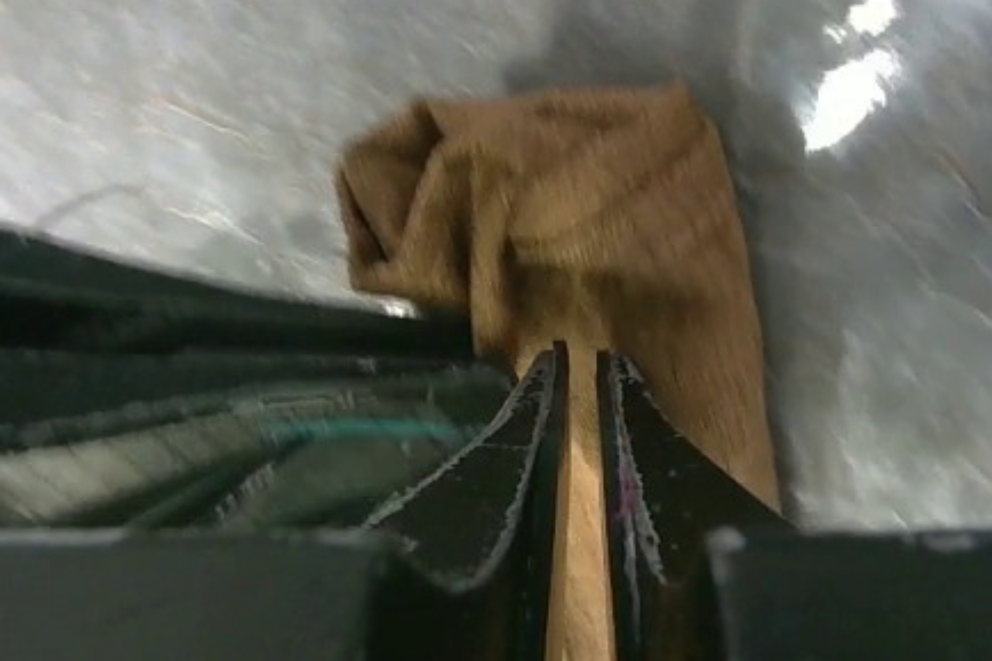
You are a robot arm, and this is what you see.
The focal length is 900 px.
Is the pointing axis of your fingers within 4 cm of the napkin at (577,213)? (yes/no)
yes

